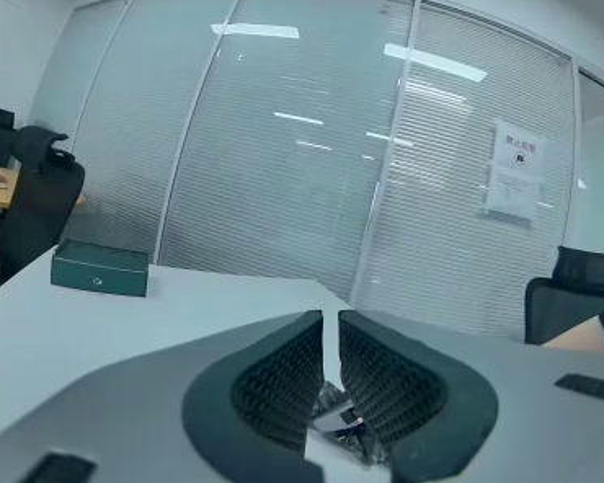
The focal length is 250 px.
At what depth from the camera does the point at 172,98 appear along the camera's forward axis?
3.958 ft

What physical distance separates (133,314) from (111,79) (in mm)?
1745

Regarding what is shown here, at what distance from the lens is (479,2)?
0.81m

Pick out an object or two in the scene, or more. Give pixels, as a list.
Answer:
- thin slit [332,348]

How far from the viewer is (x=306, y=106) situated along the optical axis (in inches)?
42.71

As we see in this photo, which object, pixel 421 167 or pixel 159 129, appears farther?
pixel 159 129

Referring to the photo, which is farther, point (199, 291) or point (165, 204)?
point (165, 204)

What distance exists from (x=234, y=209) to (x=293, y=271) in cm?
42.1

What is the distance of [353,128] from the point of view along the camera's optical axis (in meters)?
1.06

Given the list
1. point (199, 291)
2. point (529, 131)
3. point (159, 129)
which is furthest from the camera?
point (159, 129)

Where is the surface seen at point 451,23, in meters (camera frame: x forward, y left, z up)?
(0.871, -0.810, 1.167)

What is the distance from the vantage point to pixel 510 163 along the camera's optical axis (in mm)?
932

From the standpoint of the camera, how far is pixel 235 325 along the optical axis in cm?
60.7

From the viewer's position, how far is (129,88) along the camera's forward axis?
1249 millimetres

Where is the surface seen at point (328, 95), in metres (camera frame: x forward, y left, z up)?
(1.058, -0.123, 0.709)

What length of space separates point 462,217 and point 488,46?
98.9cm

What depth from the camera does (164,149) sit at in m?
1.25

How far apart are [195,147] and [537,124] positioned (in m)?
1.86
